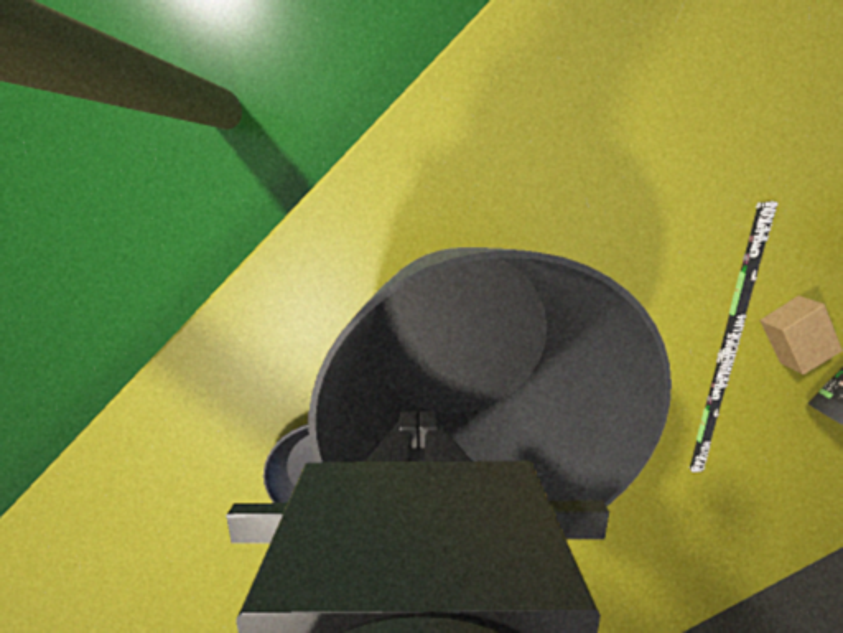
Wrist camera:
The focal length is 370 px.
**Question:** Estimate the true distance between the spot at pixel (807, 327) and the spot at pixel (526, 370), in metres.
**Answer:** 0.241 m

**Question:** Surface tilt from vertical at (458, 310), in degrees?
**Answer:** 90°

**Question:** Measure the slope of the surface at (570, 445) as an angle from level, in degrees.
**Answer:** 79°

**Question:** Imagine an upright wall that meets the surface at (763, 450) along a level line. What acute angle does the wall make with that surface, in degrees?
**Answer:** 90°

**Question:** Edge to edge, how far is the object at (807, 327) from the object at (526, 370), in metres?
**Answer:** 0.189 m

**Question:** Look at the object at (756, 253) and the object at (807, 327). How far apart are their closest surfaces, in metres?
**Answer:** 0.019 m

